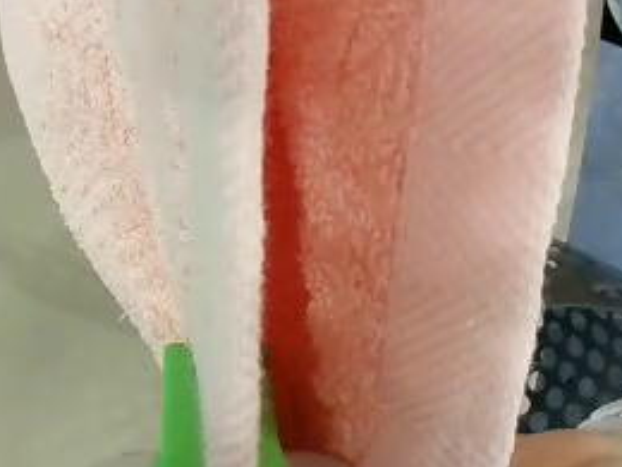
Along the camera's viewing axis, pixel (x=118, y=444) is 22.8 inches out.
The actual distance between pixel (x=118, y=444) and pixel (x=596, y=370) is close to 12.9 inches.
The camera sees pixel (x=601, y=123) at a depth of 68.8 inches.
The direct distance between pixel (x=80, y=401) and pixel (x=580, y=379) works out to 13.3 inches.
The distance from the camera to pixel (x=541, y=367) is 23.6 inches.
